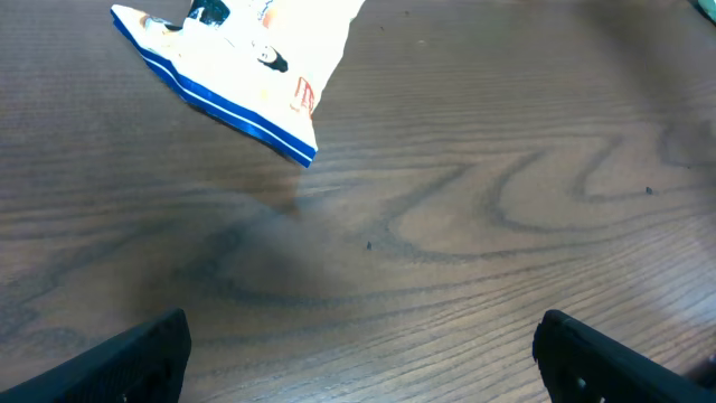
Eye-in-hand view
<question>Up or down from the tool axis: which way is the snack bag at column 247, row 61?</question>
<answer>Up.</answer>
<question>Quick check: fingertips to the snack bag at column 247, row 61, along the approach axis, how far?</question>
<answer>13 centimetres.</answer>
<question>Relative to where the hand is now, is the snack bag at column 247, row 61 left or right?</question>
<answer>Left.</answer>
